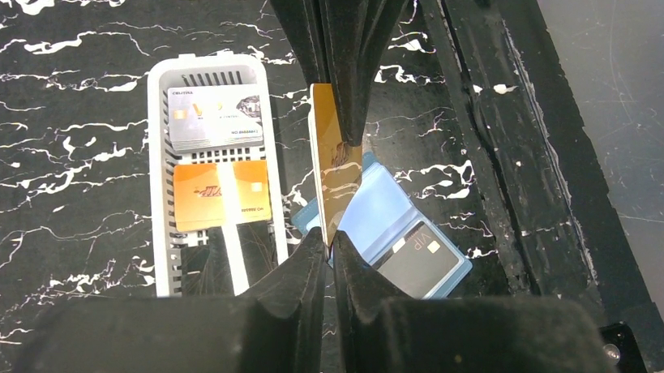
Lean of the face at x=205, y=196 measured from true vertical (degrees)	89
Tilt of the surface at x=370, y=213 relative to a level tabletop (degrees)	14
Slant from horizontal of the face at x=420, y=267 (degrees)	4
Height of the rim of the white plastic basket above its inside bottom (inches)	1.4
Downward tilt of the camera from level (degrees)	76
